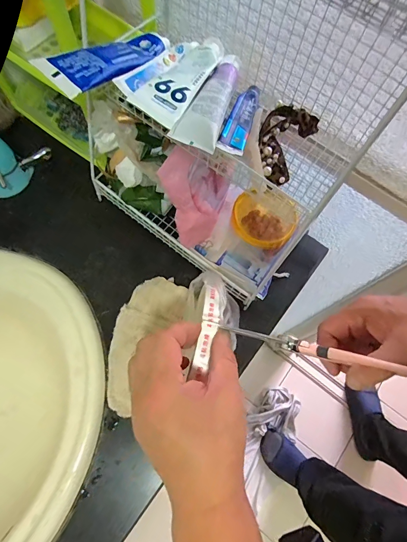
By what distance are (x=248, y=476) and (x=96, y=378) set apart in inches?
33.25

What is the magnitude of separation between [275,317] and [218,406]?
0.279 metres

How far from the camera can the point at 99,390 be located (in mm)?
453

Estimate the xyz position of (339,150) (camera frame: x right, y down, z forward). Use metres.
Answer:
(0.166, -0.147, 0.407)

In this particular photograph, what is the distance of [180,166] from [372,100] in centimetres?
21.3

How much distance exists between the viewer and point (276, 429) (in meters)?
1.152

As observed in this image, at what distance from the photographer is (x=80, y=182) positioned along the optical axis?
1.817ft

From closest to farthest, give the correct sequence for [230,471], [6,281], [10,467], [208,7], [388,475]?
[230,471] → [208,7] → [6,281] → [10,467] → [388,475]

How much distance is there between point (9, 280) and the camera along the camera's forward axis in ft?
1.621

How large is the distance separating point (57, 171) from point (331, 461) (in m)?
1.196

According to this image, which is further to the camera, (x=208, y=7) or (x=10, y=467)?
(x=10, y=467)

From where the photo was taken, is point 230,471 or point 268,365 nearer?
point 230,471

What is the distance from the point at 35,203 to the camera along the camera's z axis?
55.2 cm

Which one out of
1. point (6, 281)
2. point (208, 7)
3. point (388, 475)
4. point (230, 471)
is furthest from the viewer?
point (388, 475)

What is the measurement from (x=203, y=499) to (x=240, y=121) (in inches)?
13.68

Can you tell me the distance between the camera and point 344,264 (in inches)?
23.83

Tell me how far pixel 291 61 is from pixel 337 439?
1.190 m

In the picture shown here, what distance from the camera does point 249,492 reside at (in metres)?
1.057

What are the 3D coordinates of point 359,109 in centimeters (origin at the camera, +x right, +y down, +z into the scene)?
(16.8, -17.4, 35.9)

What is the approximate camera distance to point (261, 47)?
37.9 cm

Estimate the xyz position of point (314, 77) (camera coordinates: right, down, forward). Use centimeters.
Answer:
(12.1, -21.1, 36.6)

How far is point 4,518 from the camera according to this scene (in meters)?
0.501

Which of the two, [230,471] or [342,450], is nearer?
[230,471]
